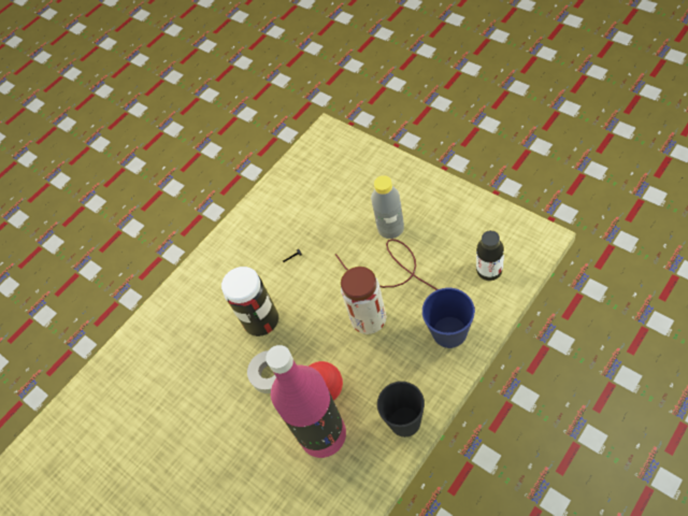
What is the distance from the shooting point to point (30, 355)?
204.2 centimetres

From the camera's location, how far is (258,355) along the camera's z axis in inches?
46.88

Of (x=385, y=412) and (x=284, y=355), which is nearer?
(x=284, y=355)

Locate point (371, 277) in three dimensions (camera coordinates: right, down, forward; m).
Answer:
(0.043, 0.031, 1.103)

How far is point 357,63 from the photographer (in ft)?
8.086

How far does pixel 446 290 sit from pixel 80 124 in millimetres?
1837

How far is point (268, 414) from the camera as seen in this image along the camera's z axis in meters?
1.153

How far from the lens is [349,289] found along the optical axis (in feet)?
3.601

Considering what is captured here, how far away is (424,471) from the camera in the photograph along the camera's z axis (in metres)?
1.692

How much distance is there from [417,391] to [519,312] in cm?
24.8

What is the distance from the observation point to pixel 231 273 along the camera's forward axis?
1144mm

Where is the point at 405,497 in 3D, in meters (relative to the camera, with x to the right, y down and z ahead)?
(0.146, 0.566, 1.667)

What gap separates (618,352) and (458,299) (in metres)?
0.825

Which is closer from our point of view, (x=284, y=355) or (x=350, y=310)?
(x=284, y=355)

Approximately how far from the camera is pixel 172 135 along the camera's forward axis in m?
2.417

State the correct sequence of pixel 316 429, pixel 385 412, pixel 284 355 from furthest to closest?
1. pixel 385 412
2. pixel 316 429
3. pixel 284 355

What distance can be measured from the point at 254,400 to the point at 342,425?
0.171m
